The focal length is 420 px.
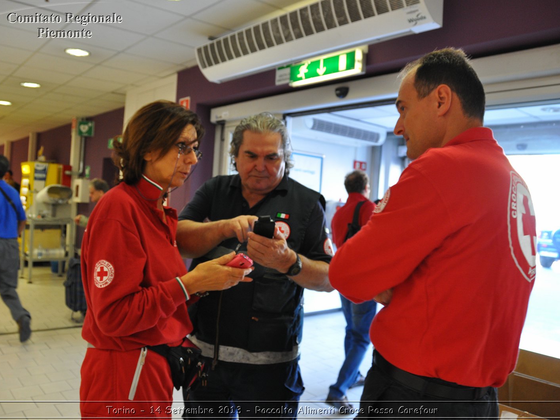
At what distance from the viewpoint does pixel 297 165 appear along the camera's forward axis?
590 centimetres

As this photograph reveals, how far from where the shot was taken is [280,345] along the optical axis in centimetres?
159

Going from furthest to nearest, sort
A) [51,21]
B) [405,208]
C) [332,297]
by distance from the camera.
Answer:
[332,297], [51,21], [405,208]

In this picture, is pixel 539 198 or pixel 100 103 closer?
pixel 539 198

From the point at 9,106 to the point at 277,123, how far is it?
6.85m

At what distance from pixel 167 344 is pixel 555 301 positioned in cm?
253

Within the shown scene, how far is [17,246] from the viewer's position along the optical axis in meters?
4.49

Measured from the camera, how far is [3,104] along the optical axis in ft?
21.6

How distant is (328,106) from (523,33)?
1743 millimetres

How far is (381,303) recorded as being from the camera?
3.93 ft

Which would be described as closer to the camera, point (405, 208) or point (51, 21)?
point (405, 208)

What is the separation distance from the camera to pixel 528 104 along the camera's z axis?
2.69 m

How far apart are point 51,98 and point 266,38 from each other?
4863 mm

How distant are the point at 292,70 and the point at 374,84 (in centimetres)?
78

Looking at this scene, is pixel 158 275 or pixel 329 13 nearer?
pixel 158 275

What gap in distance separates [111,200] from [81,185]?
8.32m

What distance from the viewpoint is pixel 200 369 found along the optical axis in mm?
1423

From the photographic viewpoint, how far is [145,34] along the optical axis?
403 cm

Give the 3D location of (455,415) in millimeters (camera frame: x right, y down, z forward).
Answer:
(434, 508, 1052)

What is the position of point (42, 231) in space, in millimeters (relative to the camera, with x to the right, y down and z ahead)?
(-4293, 386, 7547)

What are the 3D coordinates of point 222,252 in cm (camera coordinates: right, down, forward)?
(-22, 17, 165)

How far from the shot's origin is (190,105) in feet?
17.0

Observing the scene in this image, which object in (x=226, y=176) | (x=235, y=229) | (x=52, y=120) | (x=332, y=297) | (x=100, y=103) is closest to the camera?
(x=235, y=229)
